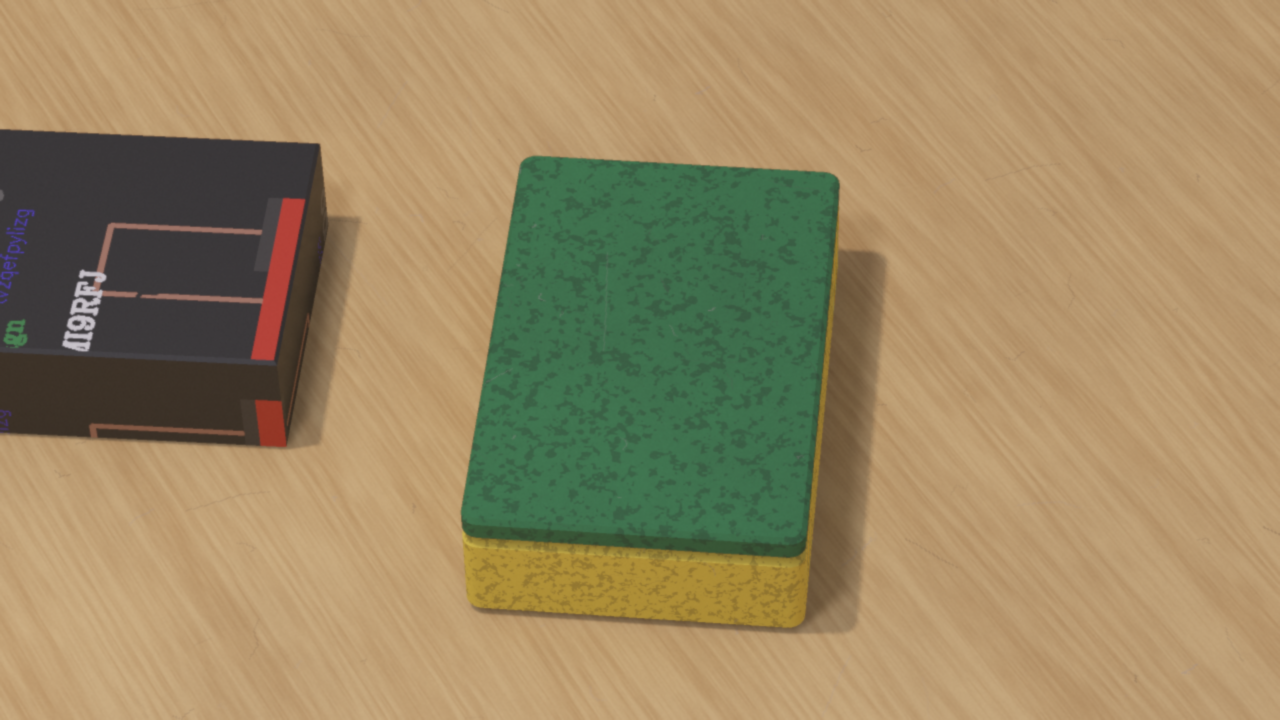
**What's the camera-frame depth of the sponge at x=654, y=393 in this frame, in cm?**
87.5 cm

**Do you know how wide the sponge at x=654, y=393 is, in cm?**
7.1 cm

